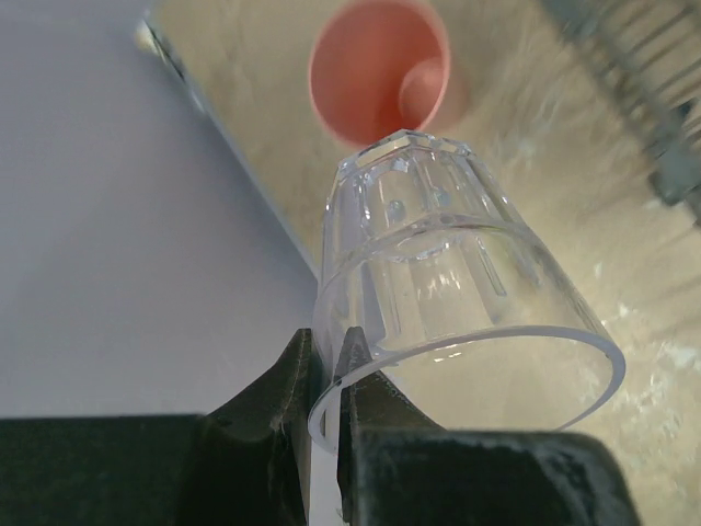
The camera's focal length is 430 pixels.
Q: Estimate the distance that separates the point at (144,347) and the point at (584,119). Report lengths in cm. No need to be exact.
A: 36 cm
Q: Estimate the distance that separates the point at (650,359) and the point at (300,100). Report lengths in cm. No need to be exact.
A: 38 cm
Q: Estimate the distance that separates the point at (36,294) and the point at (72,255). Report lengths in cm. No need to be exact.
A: 4 cm
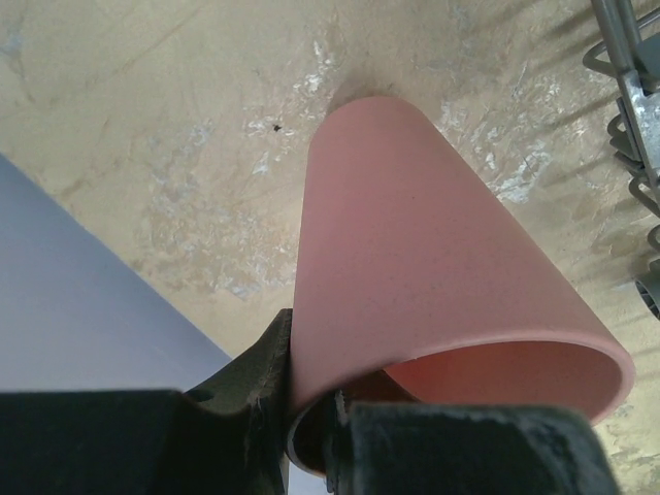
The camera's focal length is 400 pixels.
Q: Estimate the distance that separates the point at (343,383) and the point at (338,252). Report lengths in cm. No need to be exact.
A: 4 cm
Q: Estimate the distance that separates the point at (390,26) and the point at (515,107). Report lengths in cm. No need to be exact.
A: 7 cm
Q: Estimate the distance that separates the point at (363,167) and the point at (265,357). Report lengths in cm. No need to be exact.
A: 7 cm
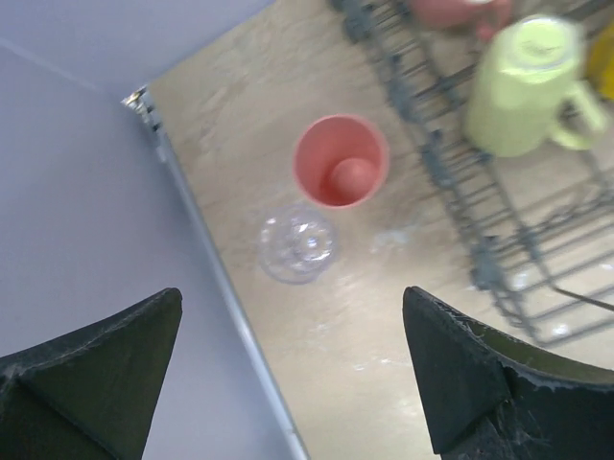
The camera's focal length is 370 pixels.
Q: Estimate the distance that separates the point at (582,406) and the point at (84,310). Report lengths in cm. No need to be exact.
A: 35 cm
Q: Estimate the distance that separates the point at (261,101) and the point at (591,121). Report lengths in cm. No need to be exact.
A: 36 cm
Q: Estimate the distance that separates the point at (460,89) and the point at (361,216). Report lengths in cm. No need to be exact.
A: 19 cm
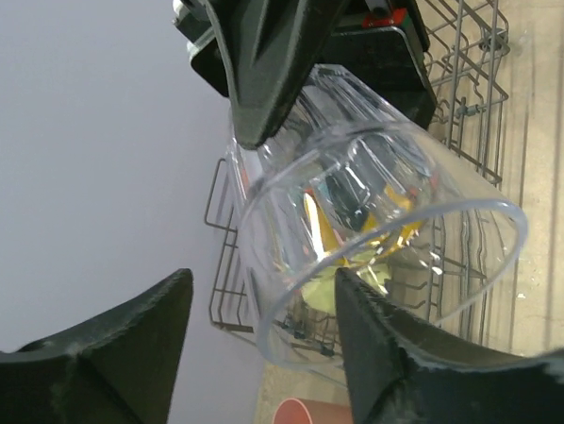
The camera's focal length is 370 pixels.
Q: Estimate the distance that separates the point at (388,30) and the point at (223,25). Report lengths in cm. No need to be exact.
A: 7 cm
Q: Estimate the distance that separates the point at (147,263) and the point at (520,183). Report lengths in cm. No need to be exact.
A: 58 cm
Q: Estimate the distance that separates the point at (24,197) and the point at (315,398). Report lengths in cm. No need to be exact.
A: 56 cm
